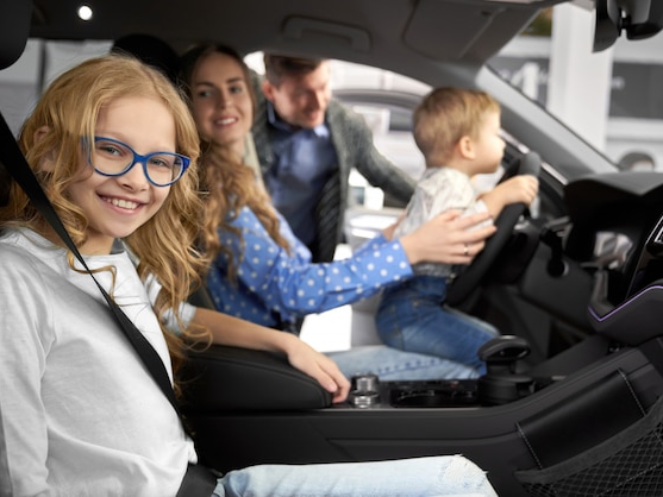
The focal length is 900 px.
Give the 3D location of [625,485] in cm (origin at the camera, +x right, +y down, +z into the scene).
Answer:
(49, 40, 151)

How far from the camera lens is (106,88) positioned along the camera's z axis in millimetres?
1109

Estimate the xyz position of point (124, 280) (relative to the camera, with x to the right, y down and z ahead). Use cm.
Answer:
(-27, 4, 119)

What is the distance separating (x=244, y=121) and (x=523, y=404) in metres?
0.83

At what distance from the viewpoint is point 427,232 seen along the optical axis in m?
1.85

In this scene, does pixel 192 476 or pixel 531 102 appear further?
pixel 531 102

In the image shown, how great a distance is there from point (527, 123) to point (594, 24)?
681mm

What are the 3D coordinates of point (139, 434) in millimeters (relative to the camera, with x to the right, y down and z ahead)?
(-233, 227, 1091)

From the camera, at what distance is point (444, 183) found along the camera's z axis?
1.97 metres

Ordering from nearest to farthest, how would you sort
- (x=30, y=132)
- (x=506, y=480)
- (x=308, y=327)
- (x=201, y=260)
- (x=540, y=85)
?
(x=30, y=132), (x=201, y=260), (x=506, y=480), (x=308, y=327), (x=540, y=85)

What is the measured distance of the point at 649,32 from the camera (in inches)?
56.2

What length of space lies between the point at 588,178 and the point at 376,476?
97 cm

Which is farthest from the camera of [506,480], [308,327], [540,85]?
[540,85]

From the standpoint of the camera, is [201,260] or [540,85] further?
[540,85]

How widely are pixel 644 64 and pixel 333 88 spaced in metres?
7.41

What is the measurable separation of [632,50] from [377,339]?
7527 millimetres

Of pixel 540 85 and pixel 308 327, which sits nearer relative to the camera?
pixel 308 327

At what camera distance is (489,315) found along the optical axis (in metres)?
2.16

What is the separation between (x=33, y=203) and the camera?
996mm

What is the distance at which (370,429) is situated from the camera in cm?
167

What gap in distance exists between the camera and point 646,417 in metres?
1.57

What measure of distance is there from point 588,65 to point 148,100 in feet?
22.2

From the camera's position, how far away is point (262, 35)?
200 centimetres
